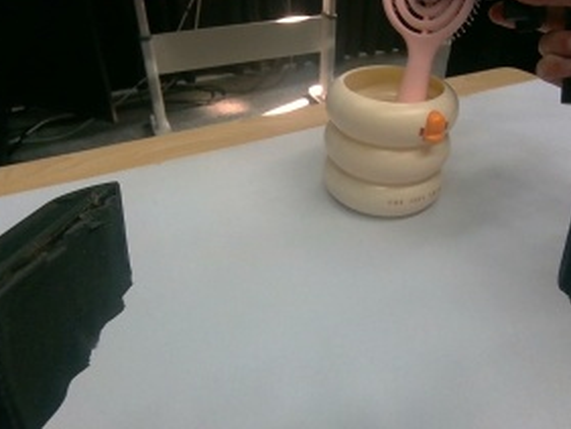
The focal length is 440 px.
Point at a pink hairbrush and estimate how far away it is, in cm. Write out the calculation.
Location: (427, 17)
Edges: (388, 16), (463, 23)
Size in the image = sqrt((463 - 388)**2 + (23 - 16)**2) = 75 px
Physical size ~ 5.5 cm
Depth = focal length * physical size / size in the image = 440 * 5.5 / 75 = 32.3 cm
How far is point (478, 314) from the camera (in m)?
0.28
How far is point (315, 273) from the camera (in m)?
0.31
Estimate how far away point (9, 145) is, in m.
1.70
